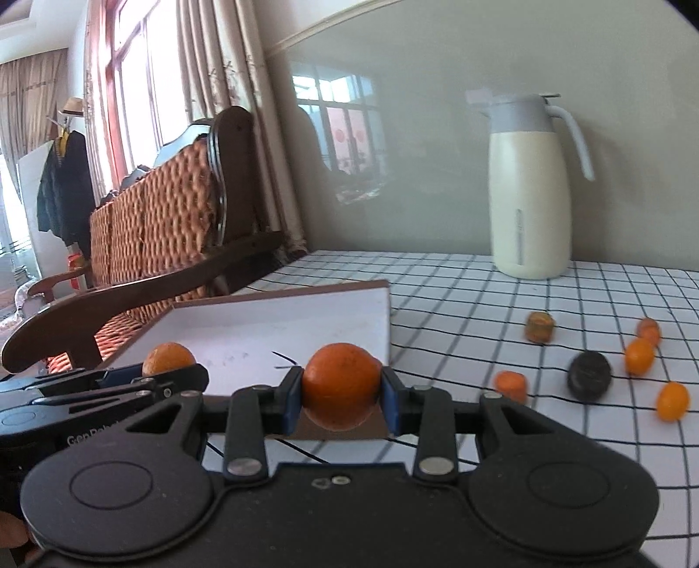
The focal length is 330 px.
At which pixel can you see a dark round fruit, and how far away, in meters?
(589,381), 0.193 meters

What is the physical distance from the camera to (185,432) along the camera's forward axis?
2.61 inches

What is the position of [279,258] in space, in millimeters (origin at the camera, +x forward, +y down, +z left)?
(823, -100, 164)

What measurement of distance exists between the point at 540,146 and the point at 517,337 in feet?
0.868

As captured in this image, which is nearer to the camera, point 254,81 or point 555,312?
point 555,312

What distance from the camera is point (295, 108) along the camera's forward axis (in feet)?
2.257

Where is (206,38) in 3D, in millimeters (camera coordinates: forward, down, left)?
(633, -724, 383)

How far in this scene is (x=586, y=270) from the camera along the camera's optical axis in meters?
0.411

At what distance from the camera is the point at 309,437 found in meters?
0.234

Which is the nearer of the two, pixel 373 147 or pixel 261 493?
pixel 261 493

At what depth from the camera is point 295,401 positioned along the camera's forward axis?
10.6 cm

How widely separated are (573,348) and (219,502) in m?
0.332

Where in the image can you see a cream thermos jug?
[531, 192]

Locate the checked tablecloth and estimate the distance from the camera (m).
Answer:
(481,306), 0.386 m

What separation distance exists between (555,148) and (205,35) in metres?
0.906

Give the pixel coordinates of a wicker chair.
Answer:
(166, 227)

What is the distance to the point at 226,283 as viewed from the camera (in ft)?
2.241

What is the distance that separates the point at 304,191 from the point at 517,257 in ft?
1.770

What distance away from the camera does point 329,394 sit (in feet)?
0.379

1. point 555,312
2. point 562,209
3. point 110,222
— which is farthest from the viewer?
point 110,222

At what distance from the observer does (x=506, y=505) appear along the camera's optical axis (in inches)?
1.67
